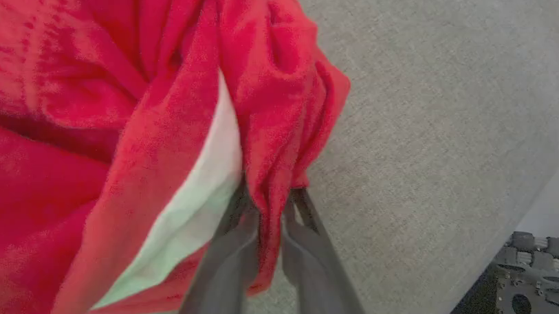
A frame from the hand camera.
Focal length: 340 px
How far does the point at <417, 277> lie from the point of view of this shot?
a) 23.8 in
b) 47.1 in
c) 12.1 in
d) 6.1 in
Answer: d
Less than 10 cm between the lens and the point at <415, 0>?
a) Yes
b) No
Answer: b
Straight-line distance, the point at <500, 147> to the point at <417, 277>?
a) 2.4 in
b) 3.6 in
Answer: b
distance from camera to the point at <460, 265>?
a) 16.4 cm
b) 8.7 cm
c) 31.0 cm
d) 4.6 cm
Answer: a
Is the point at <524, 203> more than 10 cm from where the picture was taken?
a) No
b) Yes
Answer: b
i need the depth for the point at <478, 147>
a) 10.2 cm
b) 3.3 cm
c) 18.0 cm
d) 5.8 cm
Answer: c
